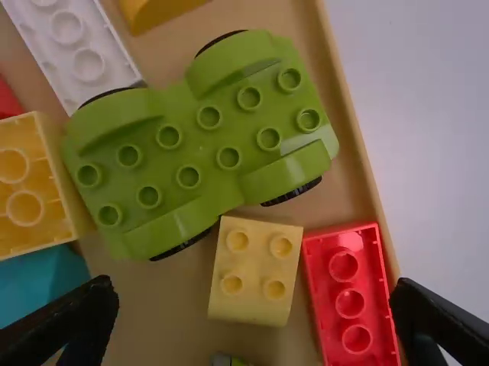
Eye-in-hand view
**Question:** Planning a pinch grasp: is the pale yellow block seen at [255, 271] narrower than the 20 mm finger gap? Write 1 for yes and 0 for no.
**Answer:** 0

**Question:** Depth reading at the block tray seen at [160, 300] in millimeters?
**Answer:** The camera sees the block tray seen at [160, 300] at a depth of 134 mm.

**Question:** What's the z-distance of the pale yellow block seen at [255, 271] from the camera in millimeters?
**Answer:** The pale yellow block seen at [255, 271] is at a depth of 114 mm.

